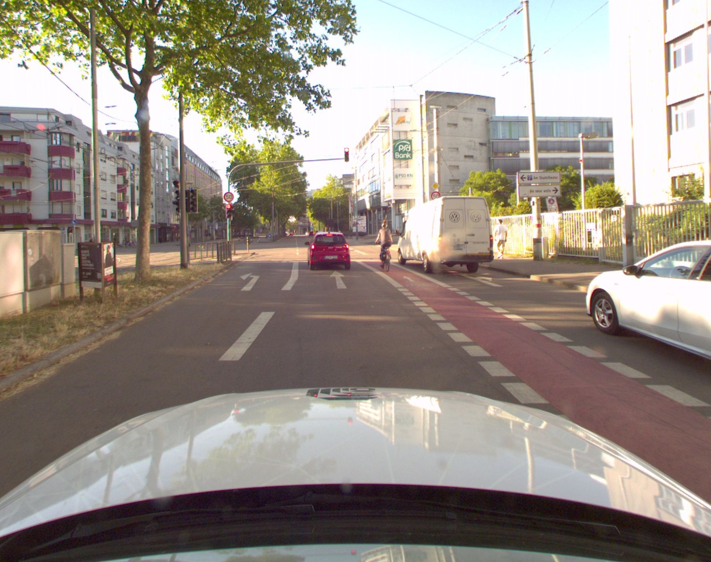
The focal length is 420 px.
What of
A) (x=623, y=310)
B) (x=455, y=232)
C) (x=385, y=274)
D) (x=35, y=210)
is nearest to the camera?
(x=623, y=310)

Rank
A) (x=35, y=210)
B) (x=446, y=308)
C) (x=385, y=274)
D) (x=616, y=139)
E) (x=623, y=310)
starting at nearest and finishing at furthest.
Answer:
(x=623, y=310), (x=446, y=308), (x=385, y=274), (x=616, y=139), (x=35, y=210)

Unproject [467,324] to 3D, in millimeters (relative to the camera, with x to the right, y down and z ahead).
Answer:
(1748, 657, 6901)

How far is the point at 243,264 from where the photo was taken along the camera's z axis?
1989cm

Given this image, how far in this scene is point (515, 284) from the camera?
39.6 ft

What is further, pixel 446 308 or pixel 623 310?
pixel 446 308

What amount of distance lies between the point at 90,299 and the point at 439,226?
998 centimetres

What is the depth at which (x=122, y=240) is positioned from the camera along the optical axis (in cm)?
5754

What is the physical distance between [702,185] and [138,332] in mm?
30157

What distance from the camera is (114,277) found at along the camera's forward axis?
8.64 m

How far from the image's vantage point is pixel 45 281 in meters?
8.03

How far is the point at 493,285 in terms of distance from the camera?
1187 cm

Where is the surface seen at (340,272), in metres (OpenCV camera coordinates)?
(-0.57, -0.31, 15.21)

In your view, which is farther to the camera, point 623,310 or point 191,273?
point 191,273

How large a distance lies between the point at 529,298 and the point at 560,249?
9.84m

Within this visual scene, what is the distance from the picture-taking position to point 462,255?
45.7 feet

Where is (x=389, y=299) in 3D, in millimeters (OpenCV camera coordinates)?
(706, 366, 9357)

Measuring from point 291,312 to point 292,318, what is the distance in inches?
21.9

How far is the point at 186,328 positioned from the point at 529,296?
7372 mm

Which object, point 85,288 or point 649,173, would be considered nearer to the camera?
point 85,288

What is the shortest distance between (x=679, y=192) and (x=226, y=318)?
29.7 metres

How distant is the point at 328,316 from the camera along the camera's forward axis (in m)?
7.70

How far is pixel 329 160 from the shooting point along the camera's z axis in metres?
24.0
